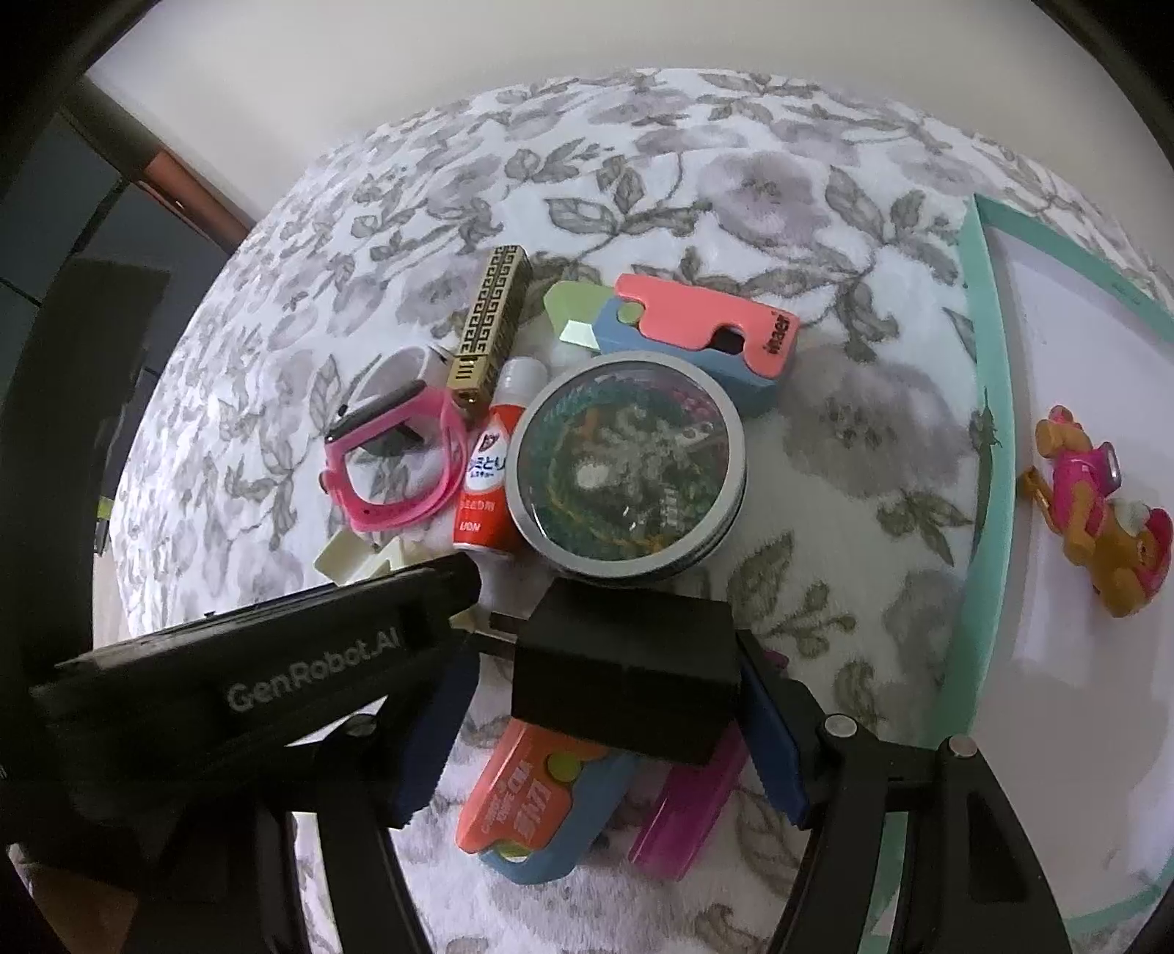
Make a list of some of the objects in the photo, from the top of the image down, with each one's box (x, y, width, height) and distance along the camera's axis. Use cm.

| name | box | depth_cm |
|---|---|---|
| gold patterned lighter | [448, 245, 84, 172] | 16.9 |
| red glue tube | [453, 357, 95, 198] | 14.4 |
| pink wristwatch | [320, 380, 148, 152] | 14.0 |
| purple plastic stick | [629, 722, 119, 159] | 11.5 |

